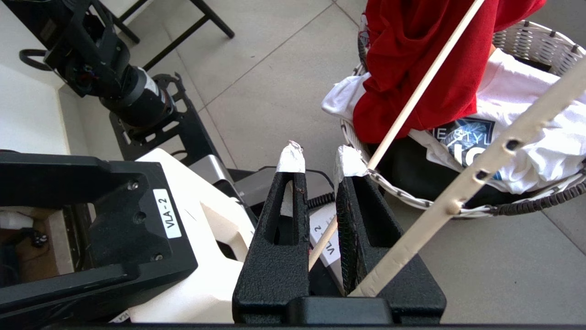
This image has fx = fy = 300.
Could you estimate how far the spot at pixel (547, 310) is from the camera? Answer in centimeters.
62.4
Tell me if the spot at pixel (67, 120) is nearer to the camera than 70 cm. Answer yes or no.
No.
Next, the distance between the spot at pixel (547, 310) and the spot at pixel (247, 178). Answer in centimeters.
71.3
